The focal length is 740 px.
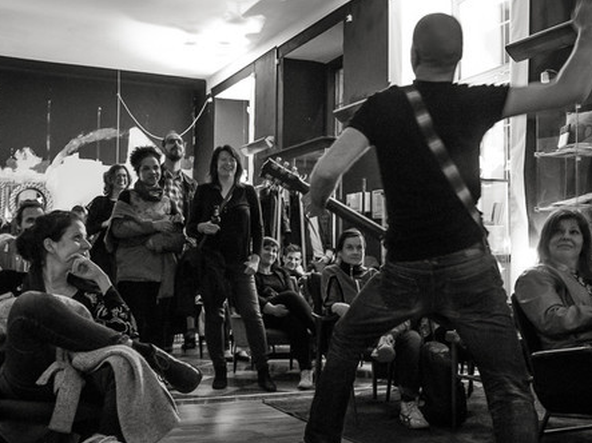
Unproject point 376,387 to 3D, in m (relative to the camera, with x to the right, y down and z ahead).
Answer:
(0.49, 1.01, 4.49)

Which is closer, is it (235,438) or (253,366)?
(235,438)

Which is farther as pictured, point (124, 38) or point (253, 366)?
point (124, 38)

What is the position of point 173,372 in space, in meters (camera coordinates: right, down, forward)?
(-0.39, 0.48, 2.37)

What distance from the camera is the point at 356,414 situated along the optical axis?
3.83m

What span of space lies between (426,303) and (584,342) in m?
1.08

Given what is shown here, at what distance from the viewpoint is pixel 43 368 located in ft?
7.63

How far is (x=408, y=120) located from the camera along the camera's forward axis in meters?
2.12

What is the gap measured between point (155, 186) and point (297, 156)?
13.5ft

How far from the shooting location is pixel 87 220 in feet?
17.7

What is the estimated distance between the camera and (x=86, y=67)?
10936mm

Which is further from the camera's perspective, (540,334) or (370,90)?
(370,90)

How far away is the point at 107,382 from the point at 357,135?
1065mm

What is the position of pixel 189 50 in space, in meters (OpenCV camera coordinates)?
(-1.43, -2.31, 10.05)

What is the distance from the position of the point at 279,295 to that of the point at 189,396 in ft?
3.77

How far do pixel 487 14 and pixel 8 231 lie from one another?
551cm

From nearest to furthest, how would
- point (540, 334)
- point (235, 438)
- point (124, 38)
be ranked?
1. point (540, 334)
2. point (235, 438)
3. point (124, 38)

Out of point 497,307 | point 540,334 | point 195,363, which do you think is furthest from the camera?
point 195,363

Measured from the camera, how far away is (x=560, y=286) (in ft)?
9.80

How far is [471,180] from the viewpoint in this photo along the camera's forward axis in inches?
83.5

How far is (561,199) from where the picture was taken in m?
4.87

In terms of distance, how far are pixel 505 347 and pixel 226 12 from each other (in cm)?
719

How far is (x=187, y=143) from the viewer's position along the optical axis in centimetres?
1159
